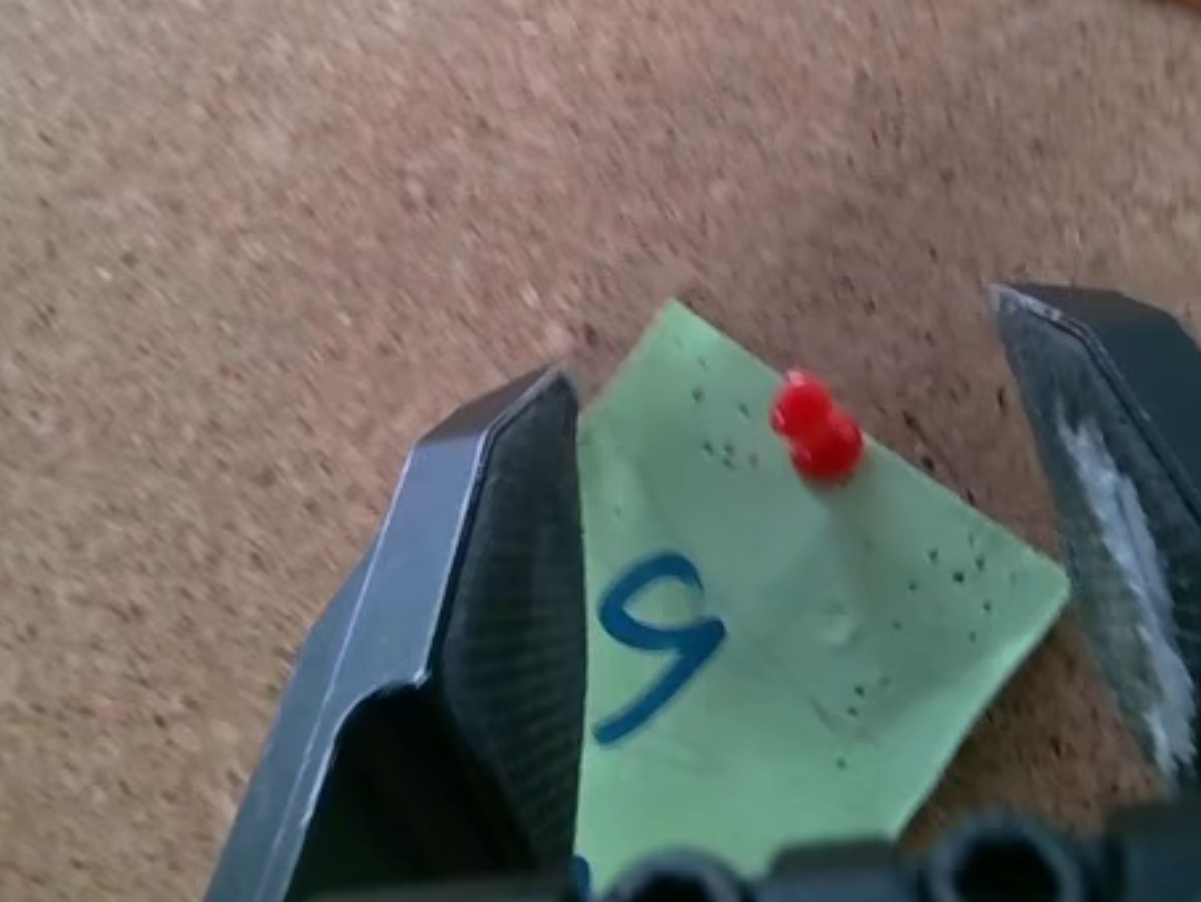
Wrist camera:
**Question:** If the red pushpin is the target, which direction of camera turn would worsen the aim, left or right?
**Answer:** left

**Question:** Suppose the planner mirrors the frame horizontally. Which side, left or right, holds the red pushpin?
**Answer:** left

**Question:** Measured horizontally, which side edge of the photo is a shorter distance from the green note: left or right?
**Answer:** right

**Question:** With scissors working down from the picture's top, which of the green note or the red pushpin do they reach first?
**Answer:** the red pushpin

